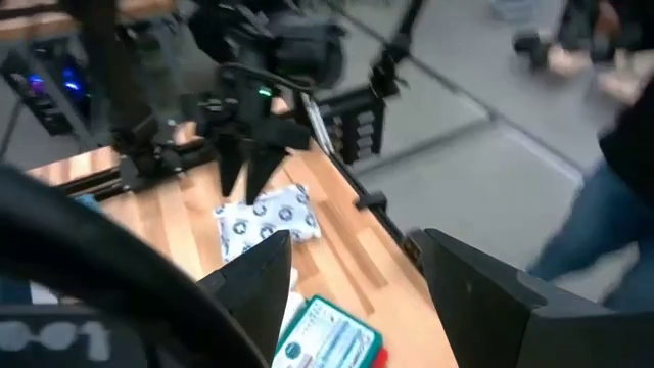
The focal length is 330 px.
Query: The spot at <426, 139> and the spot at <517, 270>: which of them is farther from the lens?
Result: the spot at <426, 139>
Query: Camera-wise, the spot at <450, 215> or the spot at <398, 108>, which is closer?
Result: the spot at <450, 215>
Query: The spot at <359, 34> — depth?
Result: 11.2 ft
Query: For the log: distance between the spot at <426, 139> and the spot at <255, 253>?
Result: 7.2 ft
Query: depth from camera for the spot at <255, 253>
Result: 0.3 ft
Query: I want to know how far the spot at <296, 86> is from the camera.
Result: 1.3 ft
